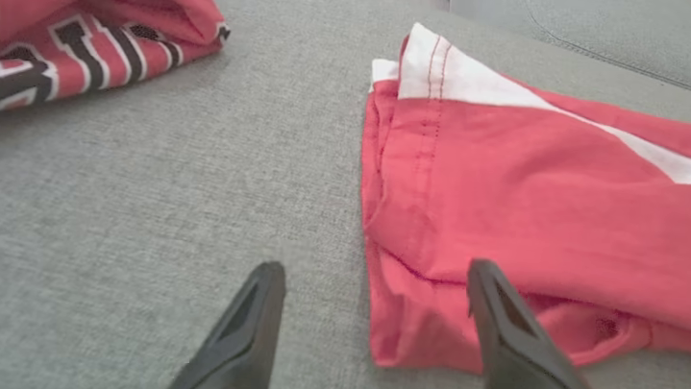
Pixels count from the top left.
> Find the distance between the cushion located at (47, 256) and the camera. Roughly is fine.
13 centimetres, roughly.
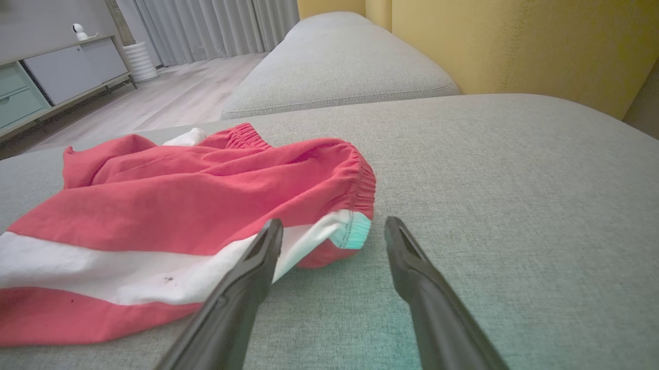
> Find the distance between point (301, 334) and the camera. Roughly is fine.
13 centimetres, roughly.
